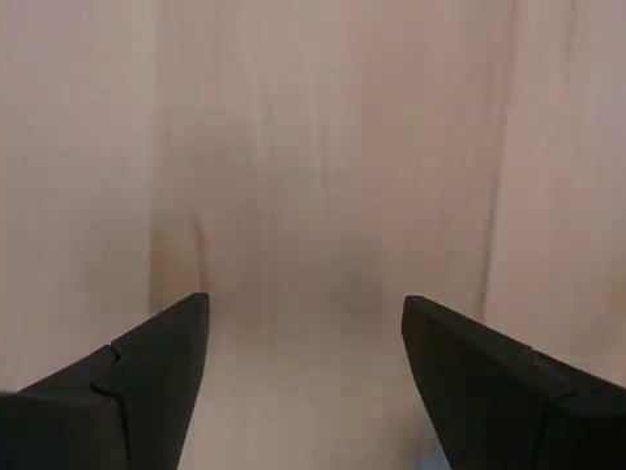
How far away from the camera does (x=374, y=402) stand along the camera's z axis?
0.396 feet

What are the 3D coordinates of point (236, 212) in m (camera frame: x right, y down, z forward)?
(-0.020, -0.006, 0.110)

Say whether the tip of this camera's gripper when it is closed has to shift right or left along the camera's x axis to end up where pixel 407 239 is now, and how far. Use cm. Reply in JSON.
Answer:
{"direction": "right", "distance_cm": 2.5}

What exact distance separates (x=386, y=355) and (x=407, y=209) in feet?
0.133

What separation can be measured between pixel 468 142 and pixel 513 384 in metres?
0.068

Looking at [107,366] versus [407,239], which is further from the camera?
[407,239]

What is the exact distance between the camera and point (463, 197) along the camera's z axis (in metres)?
0.118

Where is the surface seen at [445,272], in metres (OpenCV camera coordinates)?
(0.036, 0.010, 0.120)

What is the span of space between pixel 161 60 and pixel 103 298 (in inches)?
2.46

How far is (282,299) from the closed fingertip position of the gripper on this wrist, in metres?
0.010

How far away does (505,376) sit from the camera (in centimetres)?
7.1

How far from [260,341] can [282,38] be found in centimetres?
7.9

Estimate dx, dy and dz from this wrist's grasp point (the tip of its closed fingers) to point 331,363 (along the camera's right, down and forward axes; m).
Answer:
(0.004, 0.016, 0.008)

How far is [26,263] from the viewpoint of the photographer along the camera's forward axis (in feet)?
0.338

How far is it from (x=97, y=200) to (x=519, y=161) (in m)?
0.112

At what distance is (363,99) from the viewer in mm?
112

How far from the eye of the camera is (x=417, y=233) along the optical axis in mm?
117

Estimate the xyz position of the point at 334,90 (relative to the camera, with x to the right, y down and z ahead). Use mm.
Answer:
(5, -37, 110)

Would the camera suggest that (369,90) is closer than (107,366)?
No

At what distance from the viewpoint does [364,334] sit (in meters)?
0.118

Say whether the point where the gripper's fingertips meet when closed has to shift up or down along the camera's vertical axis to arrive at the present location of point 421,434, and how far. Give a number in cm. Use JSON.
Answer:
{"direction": "down", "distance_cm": 3.7}

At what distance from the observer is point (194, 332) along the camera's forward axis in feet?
0.291

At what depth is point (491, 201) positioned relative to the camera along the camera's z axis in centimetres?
12.0

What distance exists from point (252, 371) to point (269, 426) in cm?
1.7
